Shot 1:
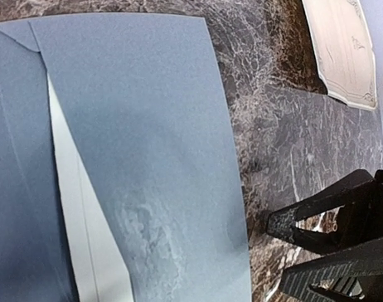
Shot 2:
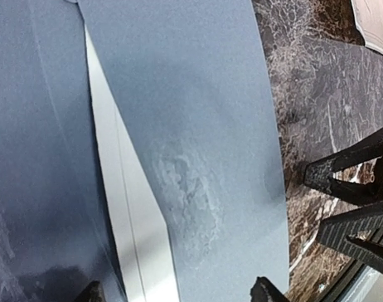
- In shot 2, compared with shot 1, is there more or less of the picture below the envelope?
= more
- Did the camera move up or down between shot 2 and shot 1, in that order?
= up
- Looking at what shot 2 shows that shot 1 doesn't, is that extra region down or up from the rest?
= down
